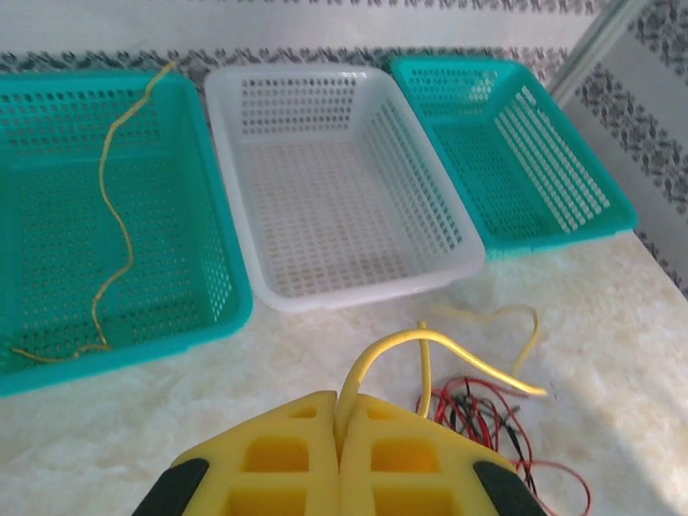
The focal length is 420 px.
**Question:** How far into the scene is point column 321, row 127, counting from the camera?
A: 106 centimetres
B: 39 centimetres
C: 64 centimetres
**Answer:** C

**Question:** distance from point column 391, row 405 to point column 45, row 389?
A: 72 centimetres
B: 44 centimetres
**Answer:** B

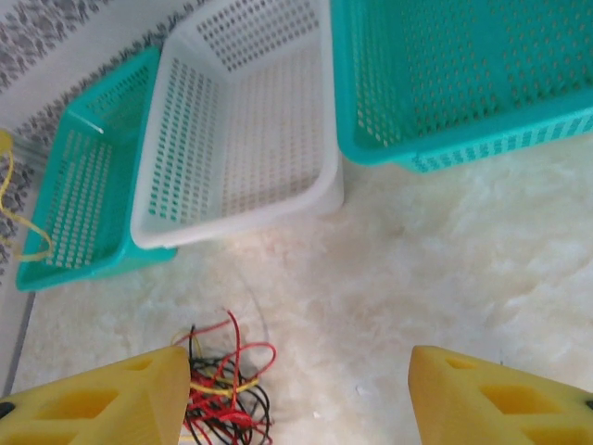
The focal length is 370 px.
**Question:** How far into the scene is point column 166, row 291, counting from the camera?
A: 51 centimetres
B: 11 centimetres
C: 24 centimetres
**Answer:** A

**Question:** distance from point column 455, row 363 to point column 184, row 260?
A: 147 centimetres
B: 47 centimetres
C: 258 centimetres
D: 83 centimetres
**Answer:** B

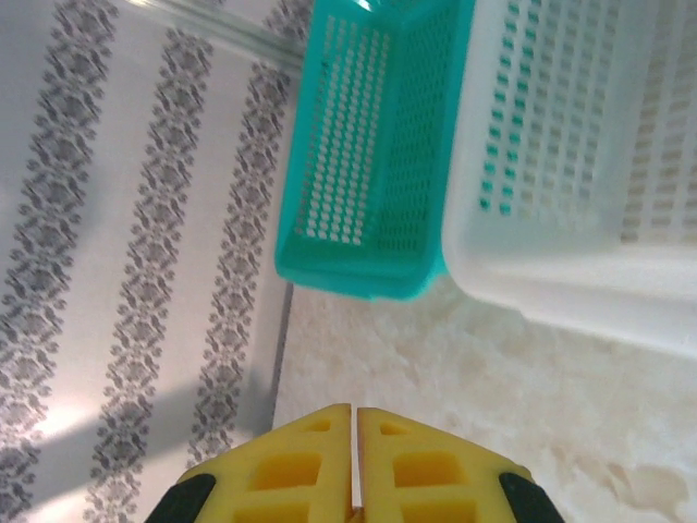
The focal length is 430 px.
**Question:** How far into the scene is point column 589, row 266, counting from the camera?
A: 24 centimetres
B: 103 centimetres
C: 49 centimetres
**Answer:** A

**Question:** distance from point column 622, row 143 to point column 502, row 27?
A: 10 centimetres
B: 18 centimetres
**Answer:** A

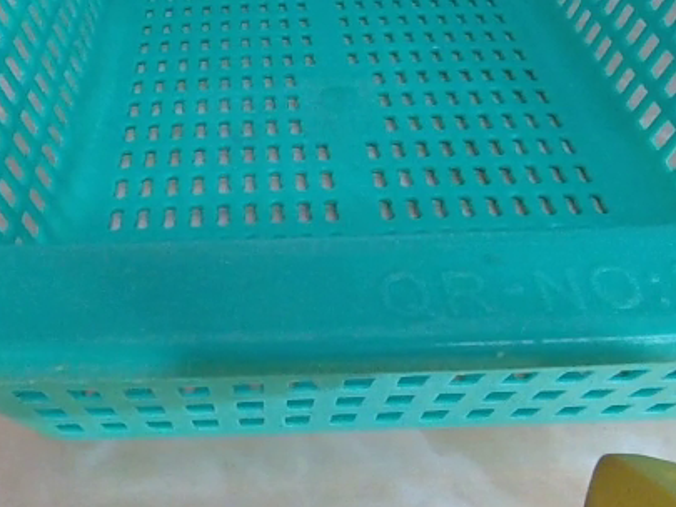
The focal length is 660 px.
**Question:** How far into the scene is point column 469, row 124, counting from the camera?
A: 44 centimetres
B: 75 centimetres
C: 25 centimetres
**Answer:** C

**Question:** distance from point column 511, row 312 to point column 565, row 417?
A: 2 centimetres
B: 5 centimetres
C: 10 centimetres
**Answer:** C

